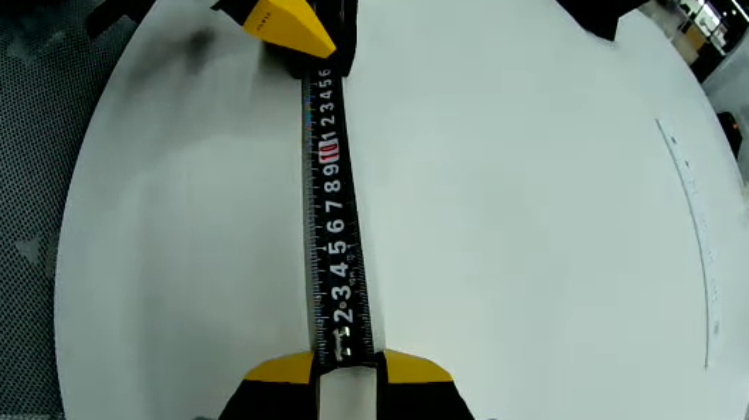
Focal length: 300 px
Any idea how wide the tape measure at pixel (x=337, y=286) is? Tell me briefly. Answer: I'd say 2.4 centimetres.
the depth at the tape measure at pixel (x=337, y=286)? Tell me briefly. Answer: The depth is 11.8 centimetres.
